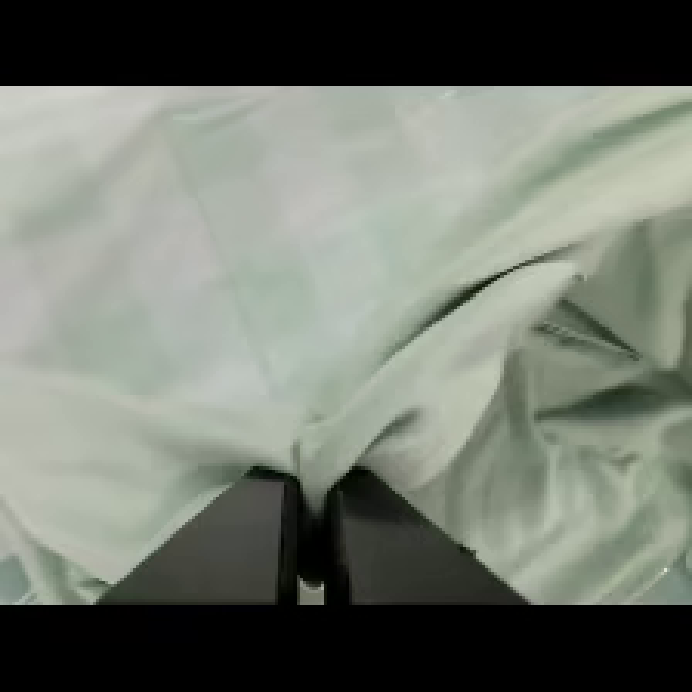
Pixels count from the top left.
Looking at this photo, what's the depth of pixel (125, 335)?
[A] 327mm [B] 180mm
A
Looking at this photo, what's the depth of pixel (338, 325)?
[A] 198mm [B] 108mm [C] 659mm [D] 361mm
D
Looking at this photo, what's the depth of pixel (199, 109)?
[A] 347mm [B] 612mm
A
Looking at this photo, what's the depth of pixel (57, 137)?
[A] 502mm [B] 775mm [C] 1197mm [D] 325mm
D
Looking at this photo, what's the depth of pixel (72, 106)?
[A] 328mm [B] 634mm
A
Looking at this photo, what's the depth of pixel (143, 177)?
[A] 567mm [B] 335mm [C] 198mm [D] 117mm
B
